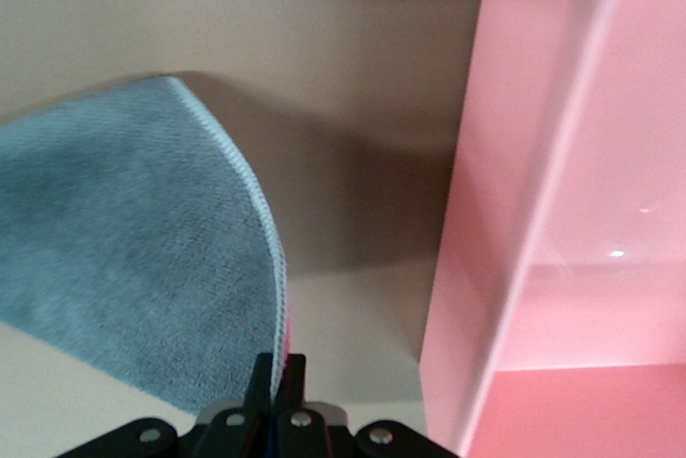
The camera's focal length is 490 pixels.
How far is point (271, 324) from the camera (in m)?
0.194
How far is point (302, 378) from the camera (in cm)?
14.5
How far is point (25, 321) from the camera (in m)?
0.232
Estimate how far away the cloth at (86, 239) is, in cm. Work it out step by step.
Real span: about 13.0 cm
Opposite edges: (47, 111), (131, 384)
Apparent span = sqrt((131 - 47)^2 + (384 - 111)^2) = 286 px
Depth = focal length * real span / apparent span = 490 * 13.0 / 286 = 22.3 cm
